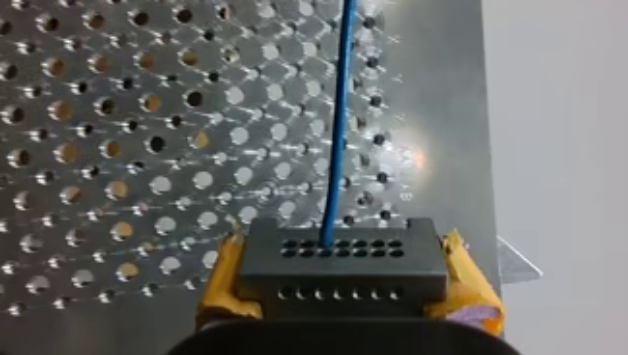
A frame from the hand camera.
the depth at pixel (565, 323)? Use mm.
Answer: 358 mm
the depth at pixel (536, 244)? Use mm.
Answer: 341 mm
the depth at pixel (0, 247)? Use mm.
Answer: 274 mm
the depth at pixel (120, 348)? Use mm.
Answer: 287 mm
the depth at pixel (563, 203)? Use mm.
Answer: 341 mm
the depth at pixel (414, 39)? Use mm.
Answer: 298 mm
